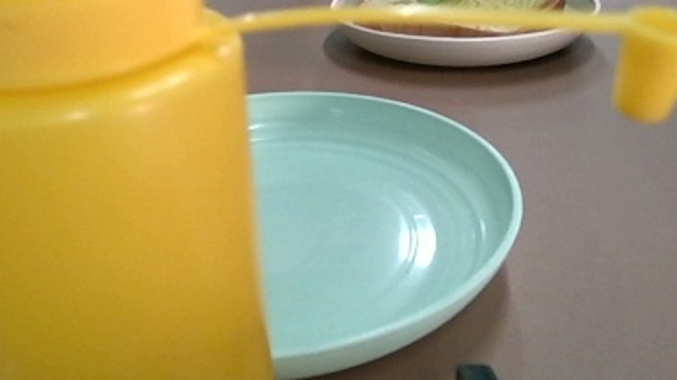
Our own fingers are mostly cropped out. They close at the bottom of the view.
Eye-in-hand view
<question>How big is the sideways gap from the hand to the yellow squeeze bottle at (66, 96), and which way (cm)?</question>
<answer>Left: 1.8 cm.</answer>
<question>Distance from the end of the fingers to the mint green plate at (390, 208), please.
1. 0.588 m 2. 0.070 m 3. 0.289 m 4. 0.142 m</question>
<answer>4. 0.142 m</answer>
